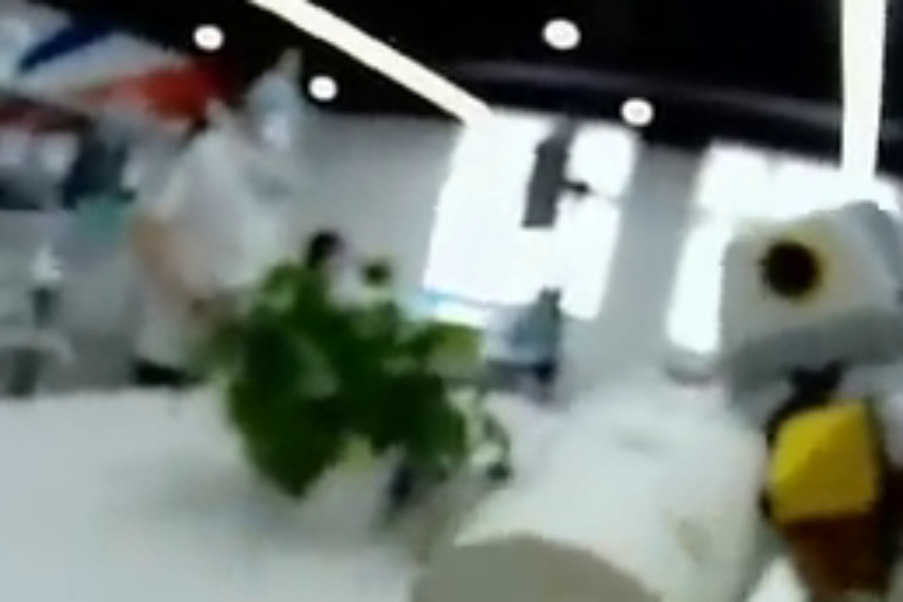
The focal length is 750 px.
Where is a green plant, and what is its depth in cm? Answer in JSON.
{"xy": [334, 376], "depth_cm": 75.8}
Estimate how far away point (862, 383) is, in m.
0.257
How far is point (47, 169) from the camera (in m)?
4.502
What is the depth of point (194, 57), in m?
5.430
